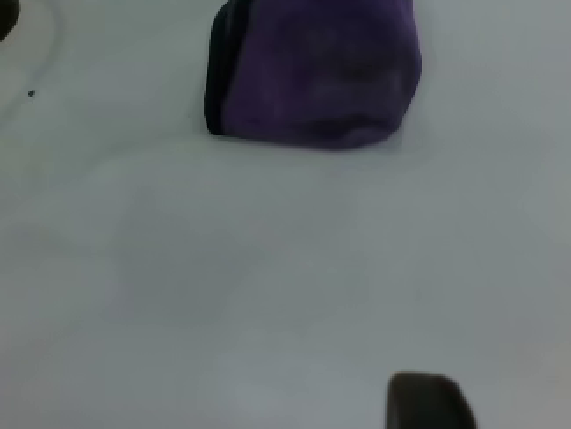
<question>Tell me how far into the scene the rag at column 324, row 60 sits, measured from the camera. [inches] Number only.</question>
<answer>22.0</answer>
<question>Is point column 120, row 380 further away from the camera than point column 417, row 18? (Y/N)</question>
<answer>N</answer>
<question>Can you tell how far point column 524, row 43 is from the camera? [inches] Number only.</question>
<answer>23.0</answer>
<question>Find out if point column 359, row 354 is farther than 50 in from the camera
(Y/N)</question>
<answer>N</answer>
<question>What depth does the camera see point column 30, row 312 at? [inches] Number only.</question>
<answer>20.4</answer>
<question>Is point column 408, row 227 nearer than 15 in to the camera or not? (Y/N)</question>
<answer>N</answer>
